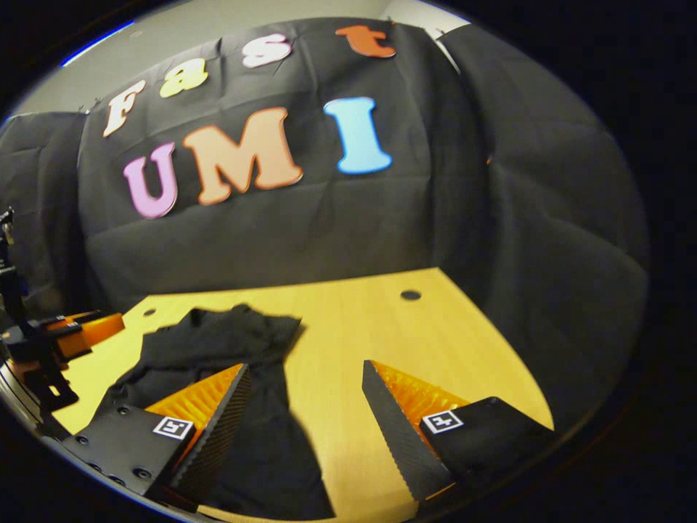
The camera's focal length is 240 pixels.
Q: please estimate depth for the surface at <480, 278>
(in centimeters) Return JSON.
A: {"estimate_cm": 84.9}
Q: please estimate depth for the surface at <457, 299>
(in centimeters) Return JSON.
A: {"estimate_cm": 53.6}
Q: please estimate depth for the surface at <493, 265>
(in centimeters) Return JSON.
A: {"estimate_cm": 79.1}
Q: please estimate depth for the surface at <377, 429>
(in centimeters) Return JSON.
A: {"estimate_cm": 22.5}
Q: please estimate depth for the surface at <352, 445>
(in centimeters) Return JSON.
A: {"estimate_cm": 20.1}
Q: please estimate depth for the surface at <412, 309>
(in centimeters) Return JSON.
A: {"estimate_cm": 51.7}
